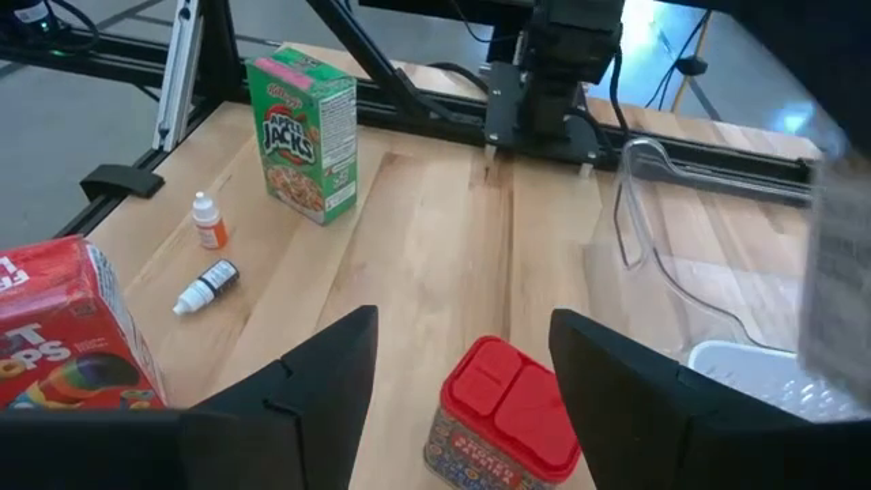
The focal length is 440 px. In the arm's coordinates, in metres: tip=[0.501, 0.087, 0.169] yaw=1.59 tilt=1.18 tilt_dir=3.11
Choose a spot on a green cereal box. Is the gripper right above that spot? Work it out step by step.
Green cereal box: at (304, 93)
Spot straight below the gripper: below the picture
Error right in the picture ≈ -0.093 m
Error up in the picture ≈ 0.225 m
Picture right, in the arm's axes = (cos(yaw), sin(yaw)) = (cos(1.59), sin(1.59)) = (-0.019, 1.000)
Picture up, in the arm's axes = (-sin(yaw), cos(yaw)) = (-1.000, -0.019)
Move = error right · picture right + error up · picture up = -0.093 · (-0.019, 1.000) + 0.225 · (-1.000, -0.019) = (-0.223, -0.097) m
New position = tip + move = (0.501, 0.087) + (-0.223, -0.097) = (0.278, -0.010) m
Distance to move = √((-0.223)² + (-0.097)²) = 0.243 m
Lined up (within 0.02 m)? 0.243 ≥ 0.02, so no
